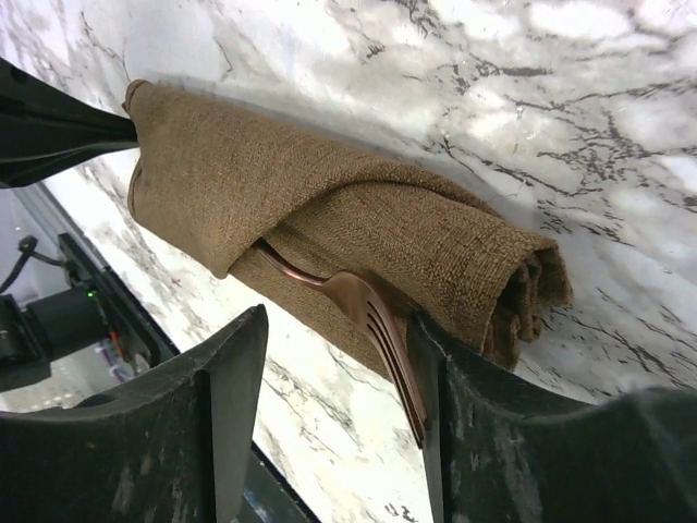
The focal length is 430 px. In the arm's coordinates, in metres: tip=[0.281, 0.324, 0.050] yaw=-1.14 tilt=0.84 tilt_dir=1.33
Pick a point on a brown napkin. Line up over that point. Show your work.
Brown napkin: pixel (229, 177)
Where the gripper would land: (344, 315)
Gap right in the picture ~ -0.060 m
Gap up in the picture ~ 0.043 m
Picture right, in the arm's axes = (cos(yaw), sin(yaw)) = (cos(-1.14), sin(-1.14)) = (0.418, -0.909)
Picture up, in the arm's axes = (-sin(yaw), cos(yaw)) = (0.909, 0.418)
Move = gap right * picture right + gap up * picture up = -0.060 * (0.418, -0.909) + 0.043 * (0.909, 0.418) = (0.014, 0.073) m
Goal = tip + move = (0.281, 0.324) + (0.014, 0.073) = (0.295, 0.397) m
Distance to move = sqrt(0.014**2 + 0.073**2) = 0.074 m
Lined up before the move (within 0.02 m)? 0.074 >= 0.02, so no
